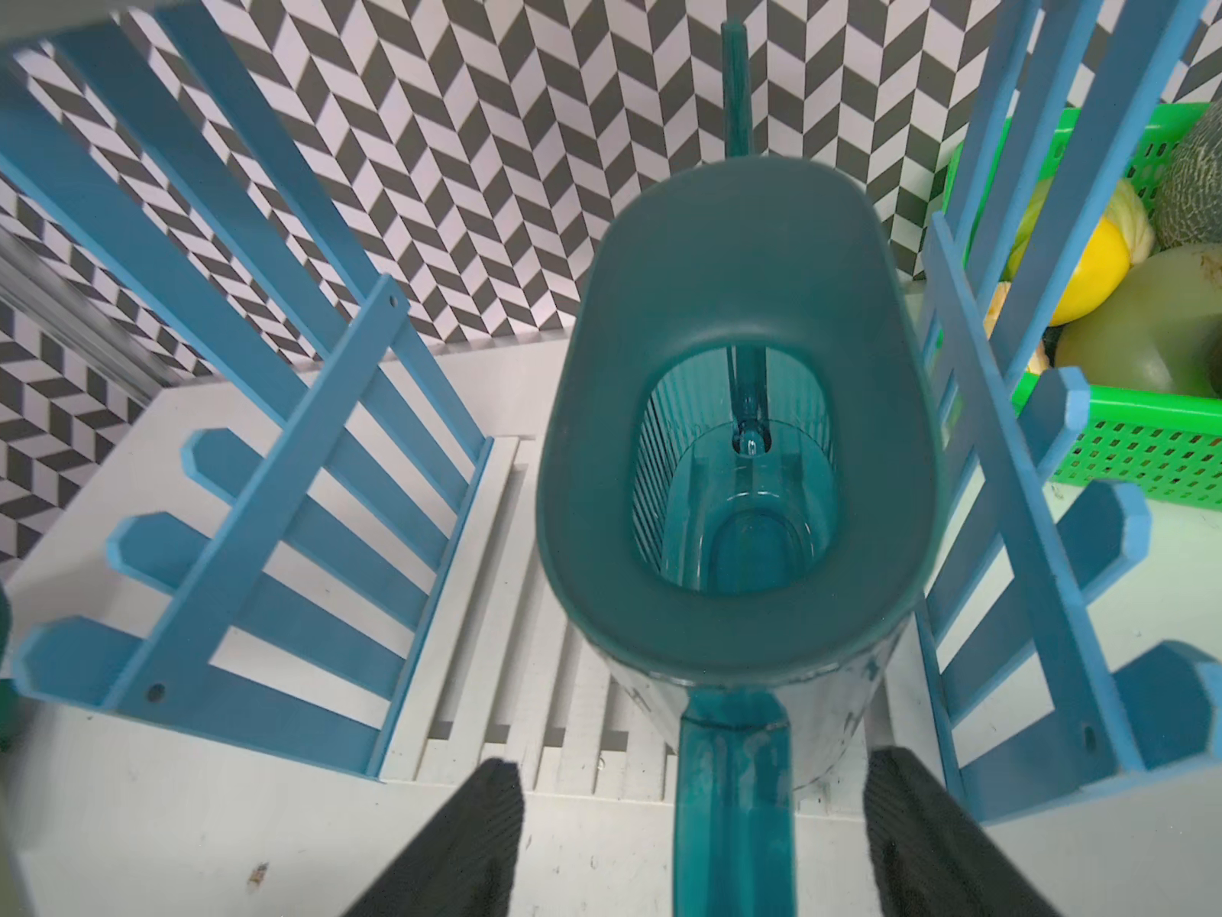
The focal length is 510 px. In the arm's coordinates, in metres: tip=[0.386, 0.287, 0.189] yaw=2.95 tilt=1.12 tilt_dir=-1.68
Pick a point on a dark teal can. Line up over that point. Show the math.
Dark teal can: at (582, 491)
Going straight down, the gripper lands at: (683, 789)
Error right in the image ≈ -0.018 m
Error up in the image ≈ 0.051 m
Image right, in the arm's axes = (cos(yaw), sin(yaw)) = (cos(2.95), sin(2.95)) = (-0.982, 0.190)
Image up, in the arm's axes = (-sin(yaw), cos(yaw)) = (-0.190, -0.982)
Move = error right × image right + error up × image up = -0.018 × (-0.982, 0.190) + 0.051 × (-0.190, -0.982) = (0.008, -0.054) m
Goal = tip + move = (0.386, 0.287) + (0.008, -0.054) = (0.394, 0.233) m
Length of the move = √(0.008² + (-0.054)²) = 0.055 m
Already lined up (within 0.02 m)? 0.055 ≥ 0.02, so no
